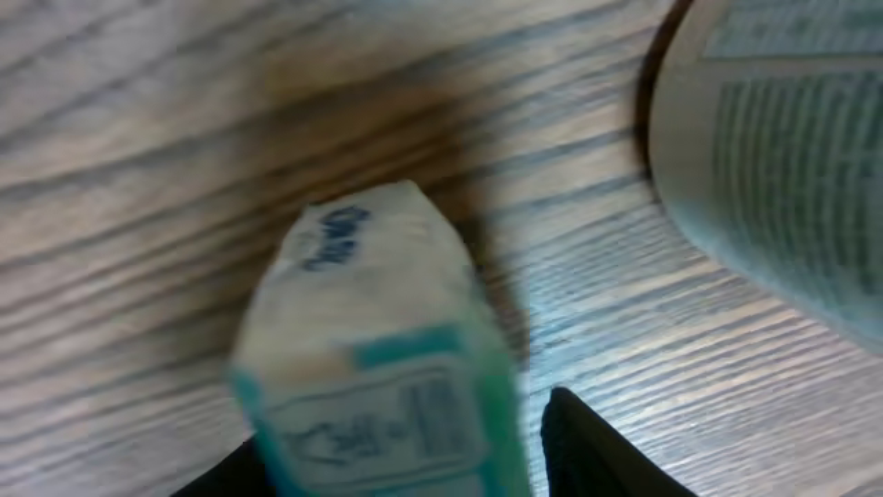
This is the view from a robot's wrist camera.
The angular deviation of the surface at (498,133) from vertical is 90°.
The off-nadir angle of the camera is 23°.
